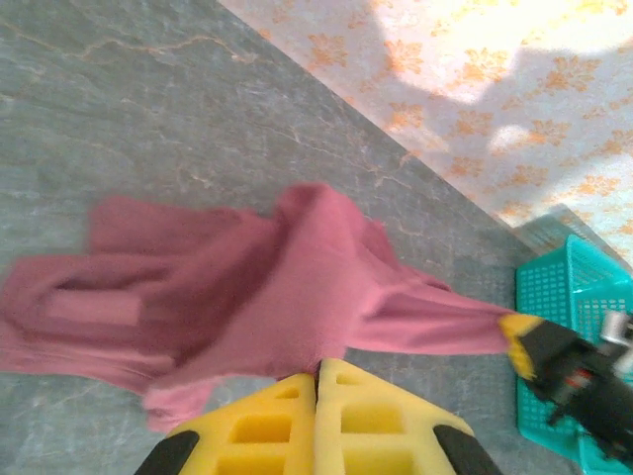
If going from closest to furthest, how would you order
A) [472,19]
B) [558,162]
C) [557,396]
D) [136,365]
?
[136,365], [557,396], [472,19], [558,162]

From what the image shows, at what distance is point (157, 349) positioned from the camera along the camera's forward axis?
1.065 feet

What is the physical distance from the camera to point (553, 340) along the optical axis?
14.72 inches

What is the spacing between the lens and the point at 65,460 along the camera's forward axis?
29.3 centimetres

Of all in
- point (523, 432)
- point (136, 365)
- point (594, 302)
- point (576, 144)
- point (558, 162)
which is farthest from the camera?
point (594, 302)

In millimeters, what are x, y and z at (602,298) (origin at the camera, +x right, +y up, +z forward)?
(575, -118, 760)

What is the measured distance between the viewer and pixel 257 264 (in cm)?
37.9

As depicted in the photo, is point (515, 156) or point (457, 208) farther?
point (457, 208)

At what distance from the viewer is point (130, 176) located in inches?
14.20

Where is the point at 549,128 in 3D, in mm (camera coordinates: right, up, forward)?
(312, 145, 506)

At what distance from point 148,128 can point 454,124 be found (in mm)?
398

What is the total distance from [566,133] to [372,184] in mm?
261

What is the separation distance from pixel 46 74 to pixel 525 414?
0.75m

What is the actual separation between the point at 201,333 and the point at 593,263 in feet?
2.30

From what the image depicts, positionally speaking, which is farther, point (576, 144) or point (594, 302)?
point (594, 302)

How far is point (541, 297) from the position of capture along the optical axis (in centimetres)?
62.7

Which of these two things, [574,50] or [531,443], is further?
[531,443]

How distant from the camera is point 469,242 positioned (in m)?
0.64

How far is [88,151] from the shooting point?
1.131 ft

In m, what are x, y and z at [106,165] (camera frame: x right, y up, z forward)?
(-0.187, 0.066, 0.351)

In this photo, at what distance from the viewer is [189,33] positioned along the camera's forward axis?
0.43 meters

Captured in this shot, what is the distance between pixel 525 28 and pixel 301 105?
259 mm

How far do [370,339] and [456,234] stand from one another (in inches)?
11.07
